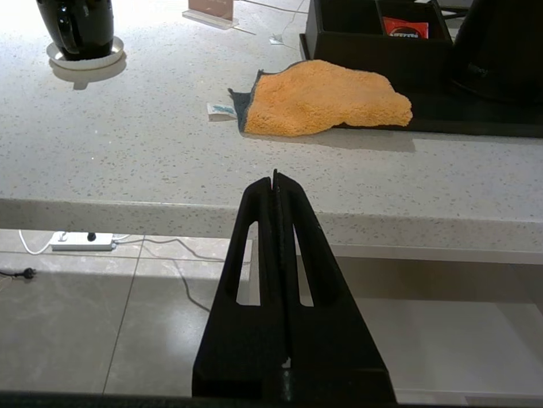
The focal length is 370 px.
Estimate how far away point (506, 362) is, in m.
0.585
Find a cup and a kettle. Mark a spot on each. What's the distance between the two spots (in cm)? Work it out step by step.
Cup: pixel (76, 20), depth ~ 44.1 cm
Kettle: pixel (519, 43), depth ~ 40.9 cm
Gap in the image plane ~ 51.8 cm
Depth gap = 44.1 - 40.9 = 3.2 cm
Total distance = sqrt(gap in the image plane**2 + depth gap**2) = sqrt(51.8**2 + 3.2**2) = 51.9 cm
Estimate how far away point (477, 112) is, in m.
0.412
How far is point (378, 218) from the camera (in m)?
0.307
